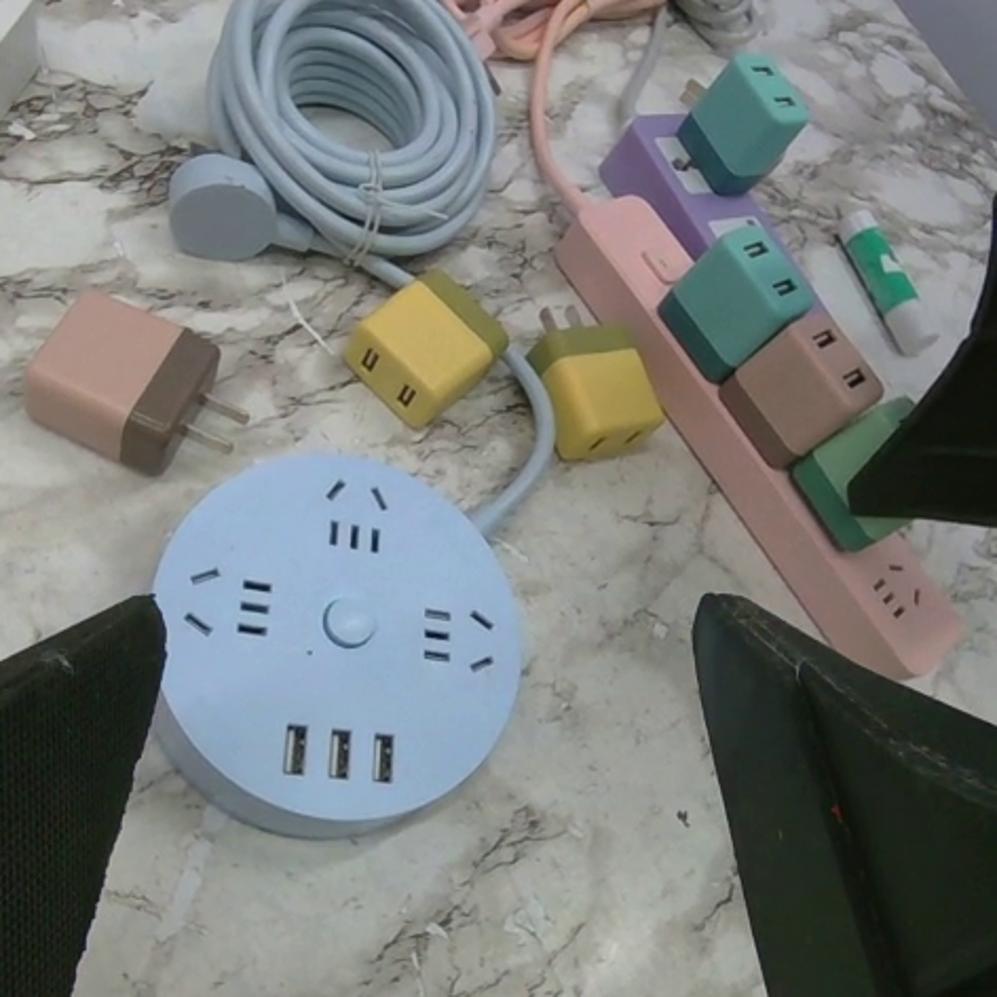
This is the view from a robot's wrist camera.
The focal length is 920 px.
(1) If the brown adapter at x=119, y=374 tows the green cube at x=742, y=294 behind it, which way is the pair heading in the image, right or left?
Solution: left
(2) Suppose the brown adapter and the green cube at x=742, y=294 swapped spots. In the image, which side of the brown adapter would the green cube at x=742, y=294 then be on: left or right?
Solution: left
